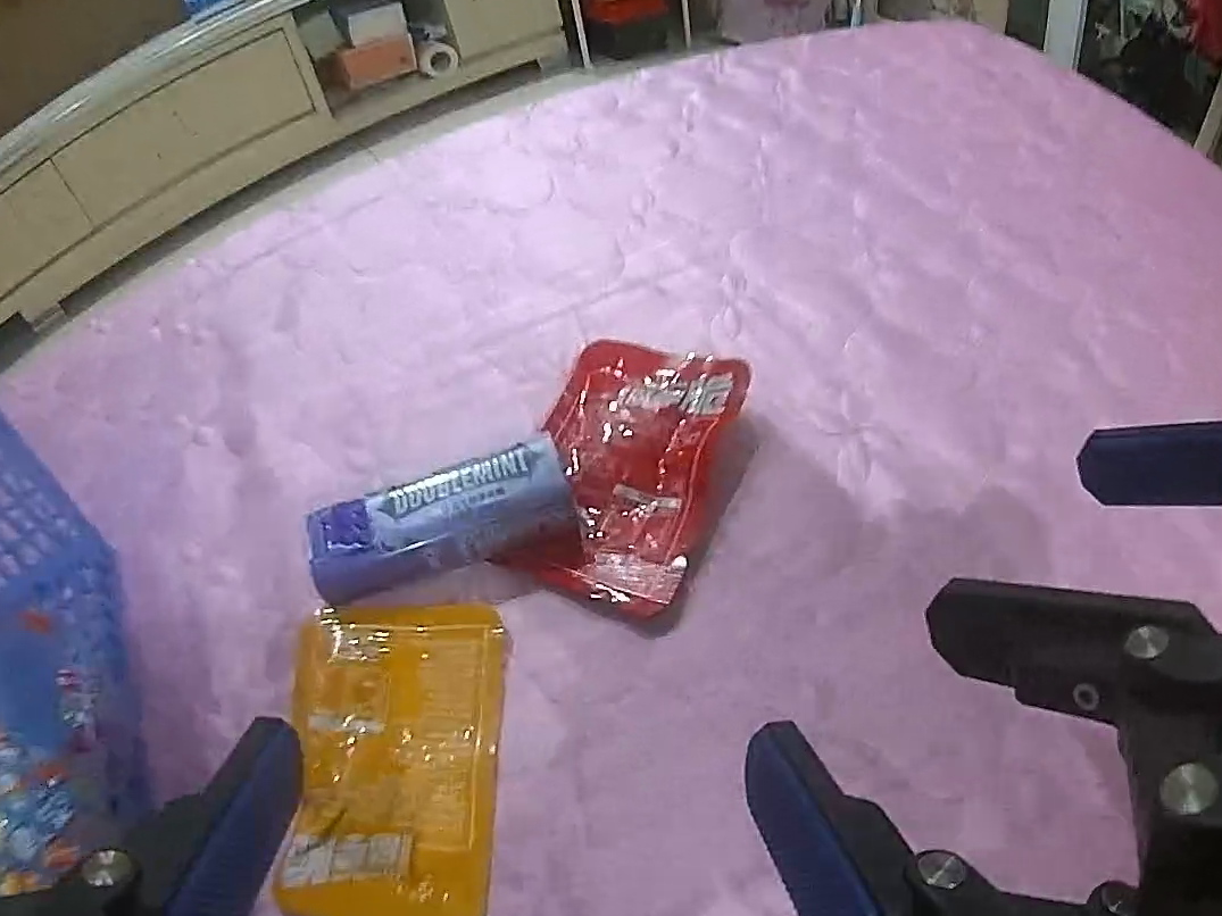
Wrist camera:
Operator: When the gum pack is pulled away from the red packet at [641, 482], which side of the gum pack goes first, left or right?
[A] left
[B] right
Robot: [A]
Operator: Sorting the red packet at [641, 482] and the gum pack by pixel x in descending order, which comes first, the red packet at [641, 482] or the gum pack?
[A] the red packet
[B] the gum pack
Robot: [A]
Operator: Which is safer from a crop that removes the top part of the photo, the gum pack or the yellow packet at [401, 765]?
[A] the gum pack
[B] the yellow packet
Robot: [B]
